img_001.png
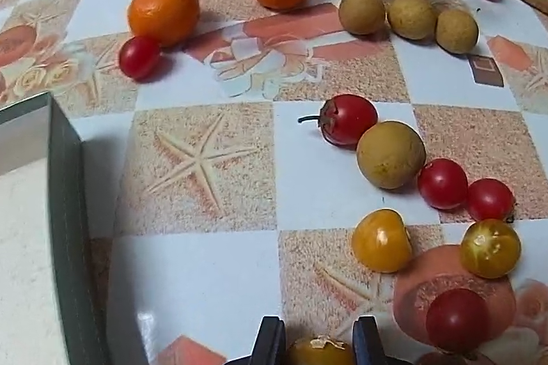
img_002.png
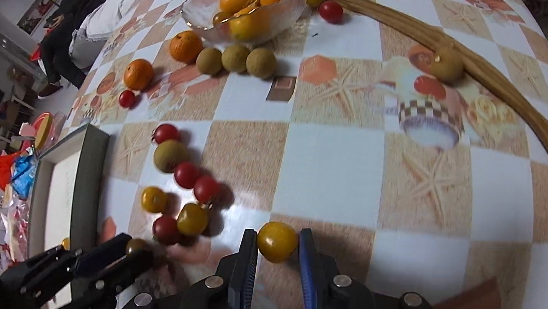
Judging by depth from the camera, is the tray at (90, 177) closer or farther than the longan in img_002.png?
farther
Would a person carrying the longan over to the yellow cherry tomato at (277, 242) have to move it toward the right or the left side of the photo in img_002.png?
left
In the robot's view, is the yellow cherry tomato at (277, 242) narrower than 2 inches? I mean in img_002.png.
yes
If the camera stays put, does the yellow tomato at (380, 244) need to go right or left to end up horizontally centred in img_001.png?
left
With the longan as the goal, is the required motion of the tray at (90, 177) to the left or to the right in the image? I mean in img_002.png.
right
